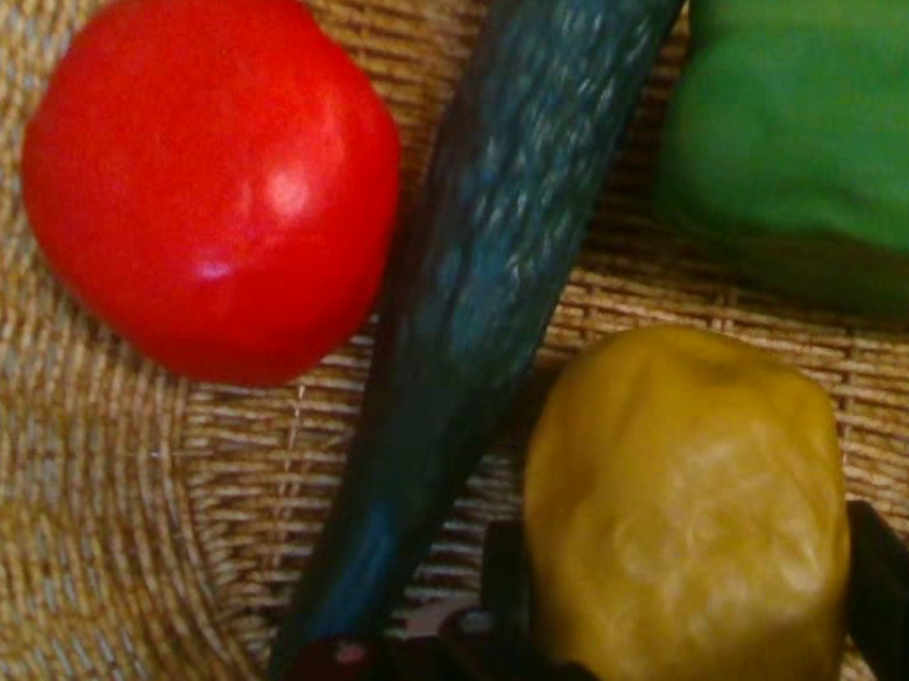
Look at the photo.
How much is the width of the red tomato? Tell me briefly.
For the red tomato, the width is 6.7cm.
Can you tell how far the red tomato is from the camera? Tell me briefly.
The camera is separated from the red tomato by 18.7cm.
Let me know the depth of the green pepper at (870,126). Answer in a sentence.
The distance from the camera to the green pepper at (870,126) is 17.1cm.
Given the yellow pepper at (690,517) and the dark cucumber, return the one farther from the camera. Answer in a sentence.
When the yellow pepper at (690,517) and the dark cucumber are compared by camera distance, the farther is the dark cucumber.
